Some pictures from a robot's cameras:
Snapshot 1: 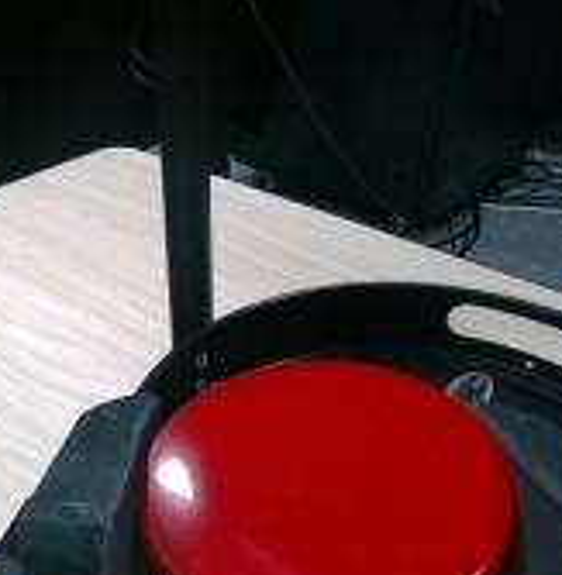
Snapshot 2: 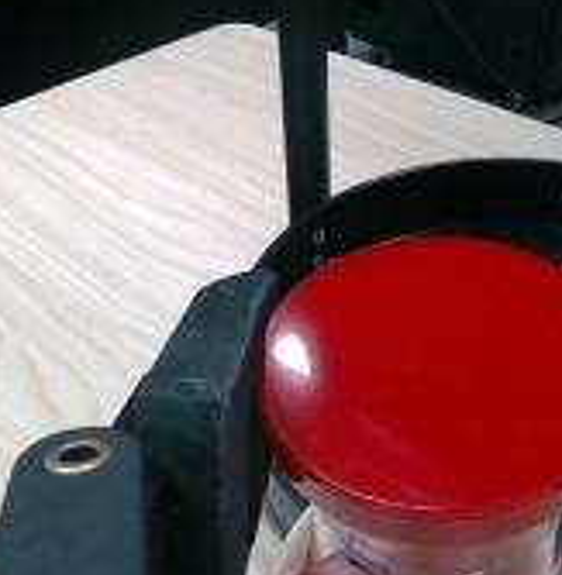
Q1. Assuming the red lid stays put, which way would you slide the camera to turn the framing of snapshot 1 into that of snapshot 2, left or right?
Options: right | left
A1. left

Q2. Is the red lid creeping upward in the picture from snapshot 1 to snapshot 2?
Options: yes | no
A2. yes

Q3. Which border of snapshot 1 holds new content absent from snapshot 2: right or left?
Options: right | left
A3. right

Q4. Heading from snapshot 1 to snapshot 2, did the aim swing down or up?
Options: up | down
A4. down

